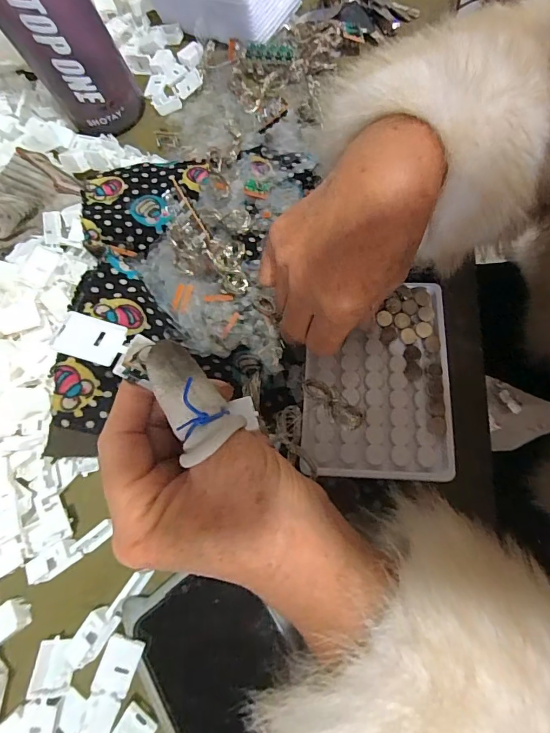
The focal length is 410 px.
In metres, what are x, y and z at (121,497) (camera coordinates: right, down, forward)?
(-0.059, 0.047, 0.186)

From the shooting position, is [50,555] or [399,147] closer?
[399,147]

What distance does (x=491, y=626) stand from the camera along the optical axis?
176 mm

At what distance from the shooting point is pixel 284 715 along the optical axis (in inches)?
7.42

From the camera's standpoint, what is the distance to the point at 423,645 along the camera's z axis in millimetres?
166

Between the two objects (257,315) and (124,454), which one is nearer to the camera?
(124,454)

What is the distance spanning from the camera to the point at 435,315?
0.273 m

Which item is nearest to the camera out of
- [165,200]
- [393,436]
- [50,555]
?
[393,436]

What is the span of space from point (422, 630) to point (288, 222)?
192 millimetres

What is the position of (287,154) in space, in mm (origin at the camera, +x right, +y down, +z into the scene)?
(13, -195, 341)

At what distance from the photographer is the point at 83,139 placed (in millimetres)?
374

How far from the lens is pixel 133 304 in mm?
297

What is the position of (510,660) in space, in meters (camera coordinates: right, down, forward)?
(0.093, 0.109, 0.172)

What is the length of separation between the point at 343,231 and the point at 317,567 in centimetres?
14.8

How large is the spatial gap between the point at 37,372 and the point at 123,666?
0.586ft

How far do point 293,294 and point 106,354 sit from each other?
9.3cm

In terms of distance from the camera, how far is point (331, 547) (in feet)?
0.602

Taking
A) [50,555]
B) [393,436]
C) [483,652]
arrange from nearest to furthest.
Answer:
1. [483,652]
2. [393,436]
3. [50,555]

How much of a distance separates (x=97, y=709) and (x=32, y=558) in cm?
8.9

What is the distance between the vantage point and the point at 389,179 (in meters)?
0.185

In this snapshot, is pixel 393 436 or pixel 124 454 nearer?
pixel 124 454

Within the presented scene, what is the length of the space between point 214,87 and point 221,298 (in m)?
0.239

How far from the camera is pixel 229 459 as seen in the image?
7.01 inches
